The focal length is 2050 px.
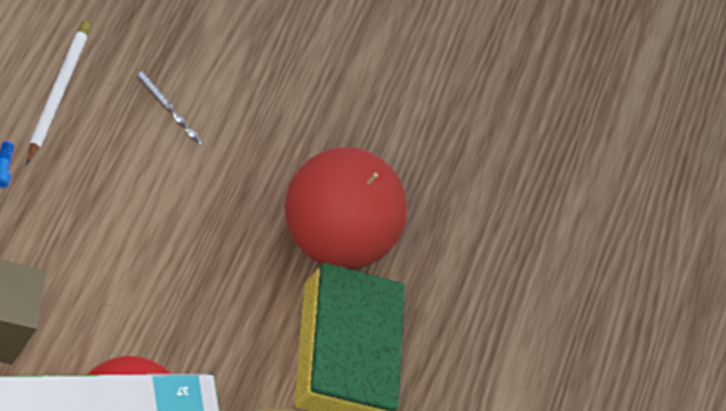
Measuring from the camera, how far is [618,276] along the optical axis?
137.6 cm

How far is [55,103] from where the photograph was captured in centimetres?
124.8

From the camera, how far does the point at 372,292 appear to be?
1.251 meters

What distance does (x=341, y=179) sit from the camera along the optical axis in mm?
1235

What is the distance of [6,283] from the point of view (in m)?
1.129

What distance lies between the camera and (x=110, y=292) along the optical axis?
1.213 metres
